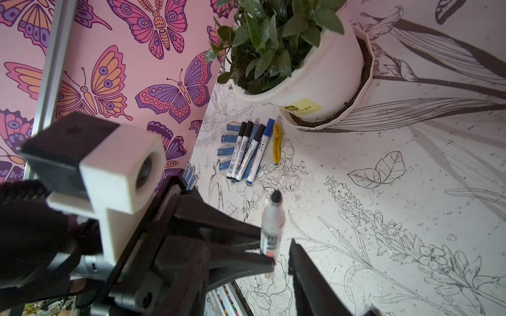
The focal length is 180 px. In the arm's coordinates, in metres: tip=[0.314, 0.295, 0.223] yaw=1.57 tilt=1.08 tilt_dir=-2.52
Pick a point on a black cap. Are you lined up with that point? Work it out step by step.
Black cap: pixel (259, 134)
Spot straight below the gripper: (365, 233)
Gap right in the image ≈ -0.162 m
Gap up in the image ≈ 0.179 m
Image right, in the arm's axes = (cos(yaw), sin(yaw)) = (cos(1.57), sin(1.57)) = (0.001, 1.000)
Image up, in the arm's axes = (-sin(yaw), cos(yaw)) = (-1.000, 0.001)
Move = gap right * image right + gap up * image up = -0.162 * (0.001, 1.000) + 0.179 * (-1.000, 0.001) = (-0.179, -0.162) m
Target = tip + move = (0.314, 0.295) + (-0.179, -0.162) = (0.135, 0.133) m
Distance to move = sqrt((-0.179)^2 + (-0.162)^2) = 0.241 m
Lined up (within 0.02 m)? 0.241 >= 0.02, so no
